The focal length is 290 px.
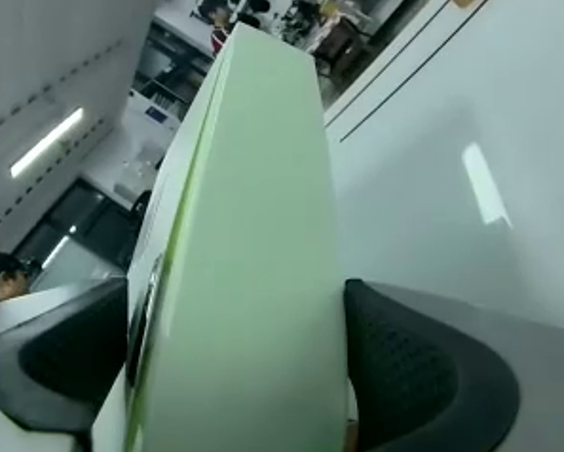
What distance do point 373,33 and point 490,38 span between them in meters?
2.730

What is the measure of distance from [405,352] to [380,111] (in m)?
0.284

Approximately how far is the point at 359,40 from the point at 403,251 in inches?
92.03

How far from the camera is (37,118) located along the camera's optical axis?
7.681 feet

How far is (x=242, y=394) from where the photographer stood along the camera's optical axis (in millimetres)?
83

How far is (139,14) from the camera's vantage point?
298.7 centimetres

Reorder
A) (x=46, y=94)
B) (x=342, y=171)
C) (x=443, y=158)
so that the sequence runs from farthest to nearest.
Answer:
(x=46, y=94)
(x=342, y=171)
(x=443, y=158)

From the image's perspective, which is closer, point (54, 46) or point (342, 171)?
point (342, 171)

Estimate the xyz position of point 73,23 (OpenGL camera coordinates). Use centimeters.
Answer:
(-220.8, 202.7, -203.8)

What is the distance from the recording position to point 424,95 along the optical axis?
0.247 meters

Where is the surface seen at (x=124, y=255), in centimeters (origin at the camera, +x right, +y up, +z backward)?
(-259.3, -59.9, -451.1)

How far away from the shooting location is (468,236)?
0.162m

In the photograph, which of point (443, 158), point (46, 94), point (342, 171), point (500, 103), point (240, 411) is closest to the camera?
point (240, 411)

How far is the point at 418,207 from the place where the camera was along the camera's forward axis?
0.206 meters

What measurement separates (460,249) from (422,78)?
7.45 inches

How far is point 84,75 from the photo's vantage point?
9.392 feet

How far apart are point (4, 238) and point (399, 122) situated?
5.126m

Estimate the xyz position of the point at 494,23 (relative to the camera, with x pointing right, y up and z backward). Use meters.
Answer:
(0.192, 0.156, -0.183)

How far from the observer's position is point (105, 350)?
0.081 m

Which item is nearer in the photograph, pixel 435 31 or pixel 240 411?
pixel 240 411

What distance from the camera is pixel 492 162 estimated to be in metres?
0.161

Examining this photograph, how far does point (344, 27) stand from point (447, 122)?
217.6 cm

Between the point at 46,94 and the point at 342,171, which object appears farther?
the point at 46,94
